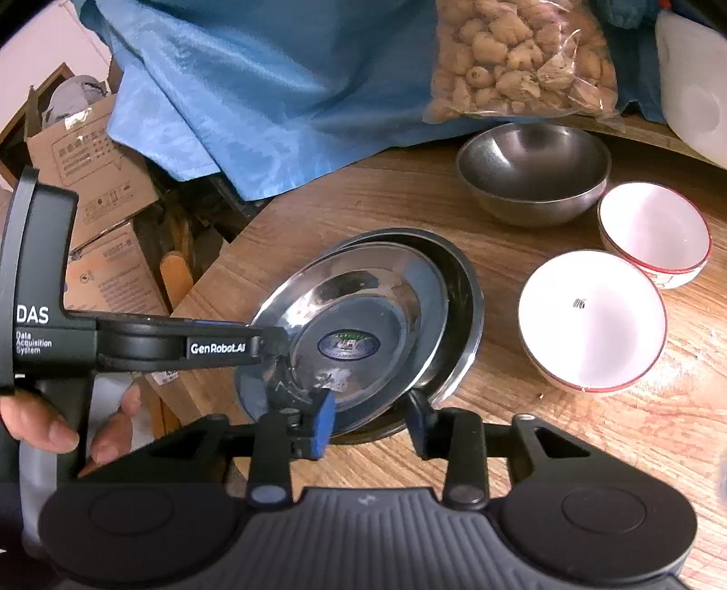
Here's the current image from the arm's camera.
(1) Which sits in front relative to the camera, the white bowls at <591, 318> or point <175, 257>? Reply in plain English.
Solution: Out of the white bowls at <591, 318> and point <175, 257>, closest to the camera is the white bowls at <591, 318>.
(2) depth check: point <541, 63> vs point <214, 83>, which is farther
Reply in plain English.
Solution: Between point <541, 63> and point <214, 83>, the one lying at greater depth is point <214, 83>.
(3) Tell me how far into the scene point <346, 215> sits, measured from the camera. Reply in plain English.
Solution: From the viewpoint of this photo, point <346, 215> is 14.0 in away.
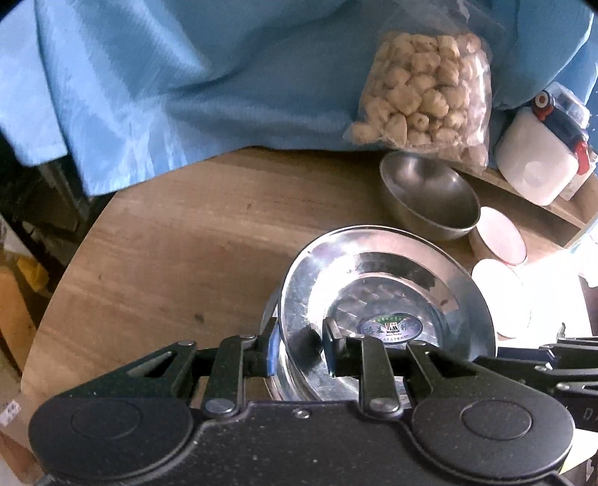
(4) Which sits in front relative to the camera, point <108, 230> or the steel plate at <384, 295>? Reply in plain English.
Solution: Out of point <108, 230> and the steel plate at <384, 295>, closest to the camera is the steel plate at <384, 295>.
(5) depth check: the counter at <168, 255> vs point <147, 332>, which is farther
Reply in plain English.
Solution: Between the counter at <168, 255> and point <147, 332>, the one lying at greater depth is the counter at <168, 255>.
(6) Tell me how far into the scene point <104, 122> sits, measured from the camera. Reply in plain English.
Solution: From the viewpoint of this photo, point <104, 122> is 8.4 in away.
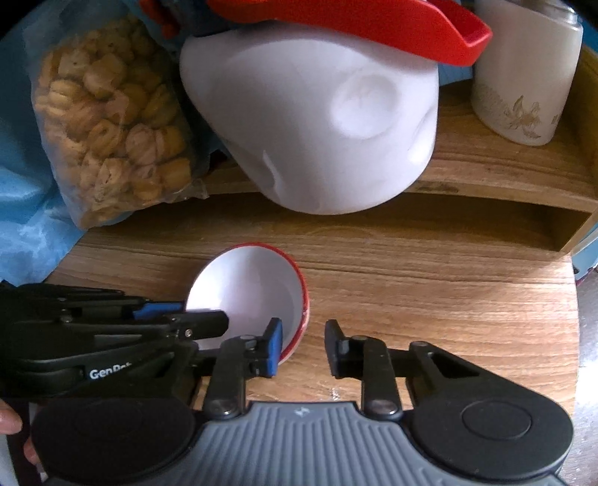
(7) Which sits in front relative to the camera, the bowl at <246, 288> or the low wooden shelf at <486, 179>? Reply in plain English.
Solution: Out of the bowl at <246, 288> and the low wooden shelf at <486, 179>, closest to the camera is the low wooden shelf.
(8) depth check: the large white plastic container at <318, 123> vs point <382, 268>, which is farther
Reply in plain English.
Solution: Between the large white plastic container at <318, 123> and point <382, 268>, the one lying at greater depth is point <382, 268>.
(9) Tell me how far into the scene point <451, 340> sits, measured from the camera. Reply in plain English.
Solution: From the viewpoint of this photo, point <451, 340> is 6.1 in away.
